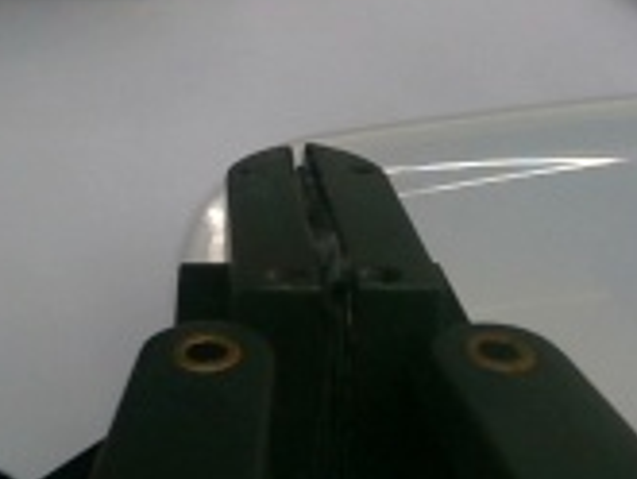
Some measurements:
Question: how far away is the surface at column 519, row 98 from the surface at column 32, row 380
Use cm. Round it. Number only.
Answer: 15

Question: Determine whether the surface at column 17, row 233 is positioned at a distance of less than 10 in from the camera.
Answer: yes

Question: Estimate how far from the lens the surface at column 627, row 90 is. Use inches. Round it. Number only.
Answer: 9

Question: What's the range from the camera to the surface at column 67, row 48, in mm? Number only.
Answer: 242

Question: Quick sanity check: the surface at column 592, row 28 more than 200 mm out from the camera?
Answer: yes

